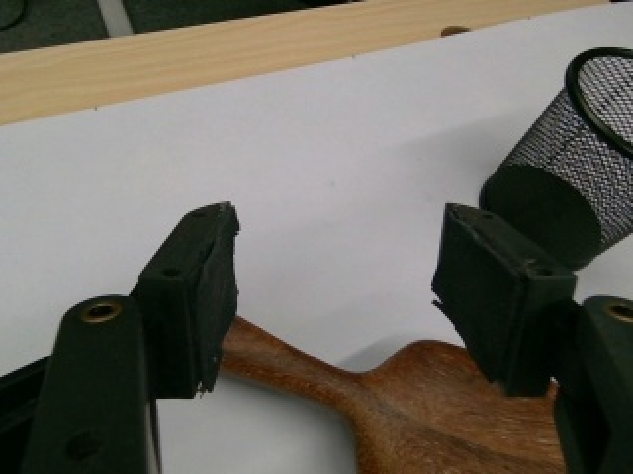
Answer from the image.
> What is the distance between the camera and the spot at pixel (97, 239), in inches? No need to be exact. Tell me briefly.
Estimated at 9 inches.
> I want the one farther from the camera, the spot at pixel (626, 97) or the spot at pixel (513, 26). Tell me briefly.
The farther one is the spot at pixel (513, 26).
> Does the camera see the spot at pixel (600, 103) from a shorter distance than the spot at pixel (175, 44)?
Yes.
> Measure how far the spot at pixel (626, 97) and the spot at pixel (175, 44) are from each other. (Unit: inches) No need to be exact. Tell me briefly.
That's roughly 13 inches.
> Can you tell me whether the spot at pixel (287, 356) or the spot at pixel (155, 362) is closer to the camera? Tell me briefly.
The spot at pixel (155, 362), I think.
